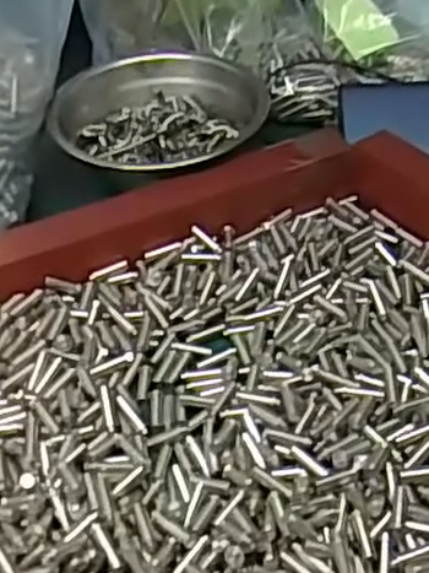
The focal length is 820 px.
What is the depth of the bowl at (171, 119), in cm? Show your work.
Edge pixels: (45, 123), (270, 101)
True size ~ 13.9 cm
Size in pixels = sqrt((270 - 45)**2 + (123 - 101)**2) = 226 px
Depth = focal length * true size / size in pixels = 820 * 13.9 / 226 = 50.4 cm
